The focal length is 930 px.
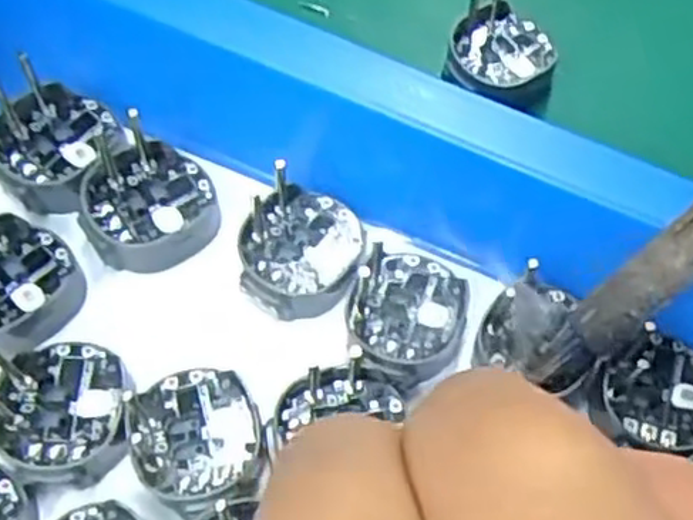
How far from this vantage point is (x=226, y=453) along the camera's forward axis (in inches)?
7.47

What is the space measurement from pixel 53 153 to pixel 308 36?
64 mm

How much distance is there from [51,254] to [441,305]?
0.278ft

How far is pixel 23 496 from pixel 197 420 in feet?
0.115

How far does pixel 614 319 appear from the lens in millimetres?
181

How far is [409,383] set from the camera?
195 mm

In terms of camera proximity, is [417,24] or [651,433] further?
[417,24]

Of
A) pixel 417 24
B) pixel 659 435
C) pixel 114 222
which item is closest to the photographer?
pixel 659 435

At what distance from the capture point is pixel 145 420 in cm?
19.1

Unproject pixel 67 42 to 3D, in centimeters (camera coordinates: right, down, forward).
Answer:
(-6.4, -5.0, 21.9)

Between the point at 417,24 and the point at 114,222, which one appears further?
the point at 417,24

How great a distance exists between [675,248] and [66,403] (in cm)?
12.5

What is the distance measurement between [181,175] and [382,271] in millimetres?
51

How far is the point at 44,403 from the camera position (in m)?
0.193

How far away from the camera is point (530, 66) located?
23.2 centimetres

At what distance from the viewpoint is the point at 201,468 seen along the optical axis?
0.617ft

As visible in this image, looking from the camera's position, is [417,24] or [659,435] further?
[417,24]

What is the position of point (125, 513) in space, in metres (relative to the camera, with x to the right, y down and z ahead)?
(-0.042, 0.049, 0.185)

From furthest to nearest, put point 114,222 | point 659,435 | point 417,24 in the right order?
point 417,24
point 114,222
point 659,435

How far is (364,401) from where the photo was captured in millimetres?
194

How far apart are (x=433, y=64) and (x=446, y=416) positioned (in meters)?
0.141

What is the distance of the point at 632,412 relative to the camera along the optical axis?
0.633 feet

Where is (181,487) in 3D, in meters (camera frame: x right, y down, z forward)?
(-0.032, 0.044, 0.186)
